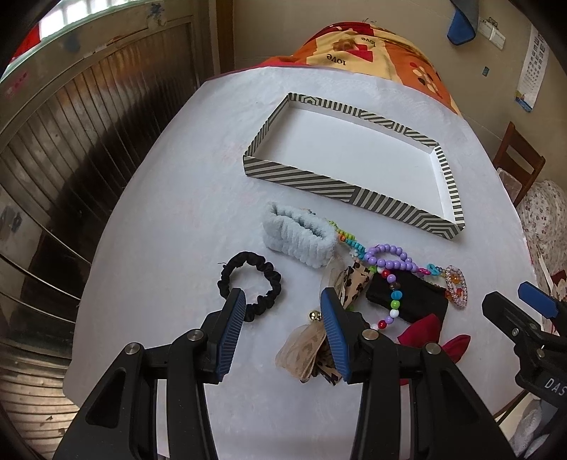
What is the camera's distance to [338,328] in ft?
0.27

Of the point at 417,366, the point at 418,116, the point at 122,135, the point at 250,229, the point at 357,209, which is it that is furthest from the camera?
the point at 418,116

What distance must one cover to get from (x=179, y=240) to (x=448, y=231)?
14.31 inches

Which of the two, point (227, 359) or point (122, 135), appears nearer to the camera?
point (227, 359)

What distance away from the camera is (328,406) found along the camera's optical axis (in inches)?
6.39

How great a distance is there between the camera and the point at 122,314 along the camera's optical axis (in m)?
0.19

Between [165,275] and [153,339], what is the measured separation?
73 millimetres

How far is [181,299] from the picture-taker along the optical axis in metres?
0.20

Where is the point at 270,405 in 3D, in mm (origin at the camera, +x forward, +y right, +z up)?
(161, -12, -160)

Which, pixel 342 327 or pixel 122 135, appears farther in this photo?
pixel 122 135

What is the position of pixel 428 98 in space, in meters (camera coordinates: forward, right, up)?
(0.401, 0.393, 0.375)

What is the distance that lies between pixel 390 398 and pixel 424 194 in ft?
1.16

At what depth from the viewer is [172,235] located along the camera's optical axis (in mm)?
240

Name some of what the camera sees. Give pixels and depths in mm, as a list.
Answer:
- black scrunchie (252, 283): 220 mm
- pale blue fluffy scrunchie (299, 234): 203 mm
- leopard ribbon bow (312, 349): 166 mm

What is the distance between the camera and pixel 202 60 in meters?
0.52

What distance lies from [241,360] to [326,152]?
31.2cm

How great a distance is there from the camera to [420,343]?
16.7 centimetres

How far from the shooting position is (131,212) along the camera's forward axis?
250 mm
